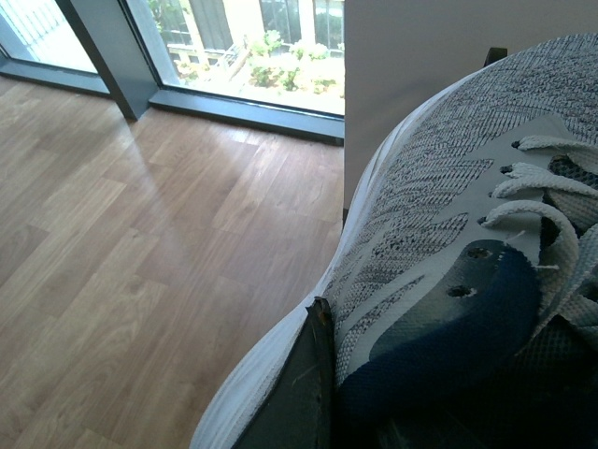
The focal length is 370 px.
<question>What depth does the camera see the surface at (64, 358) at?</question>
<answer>921 mm</answer>
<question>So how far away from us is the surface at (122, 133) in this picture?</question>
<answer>1476 mm</answer>
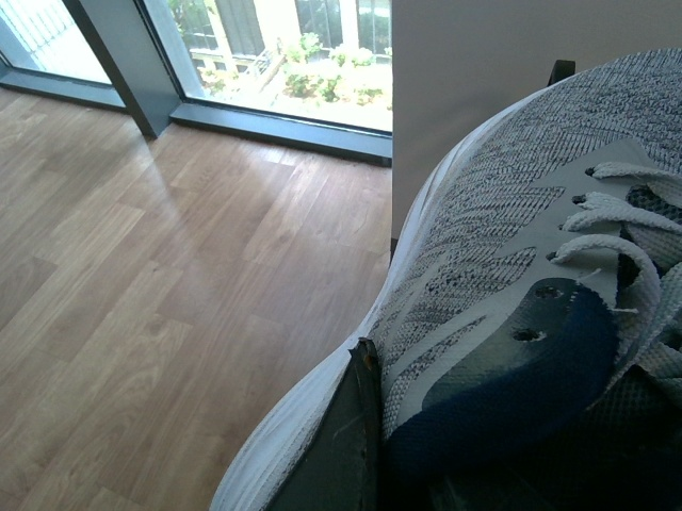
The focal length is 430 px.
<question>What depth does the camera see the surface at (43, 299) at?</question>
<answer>1117 mm</answer>
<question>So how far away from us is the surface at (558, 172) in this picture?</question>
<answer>109 mm</answer>
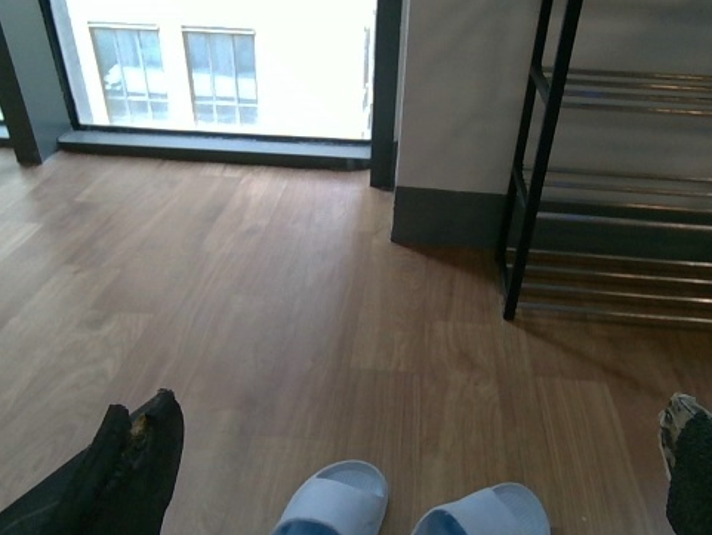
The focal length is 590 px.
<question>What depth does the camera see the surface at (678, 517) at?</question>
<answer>90 mm</answer>
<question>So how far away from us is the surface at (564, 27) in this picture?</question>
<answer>671 mm</answer>
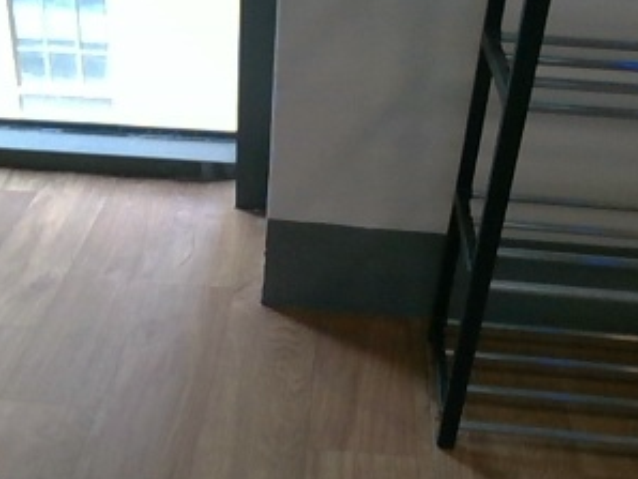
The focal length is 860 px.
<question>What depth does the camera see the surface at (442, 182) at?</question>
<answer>903 mm</answer>
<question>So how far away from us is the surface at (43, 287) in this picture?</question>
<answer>1024 mm</answer>
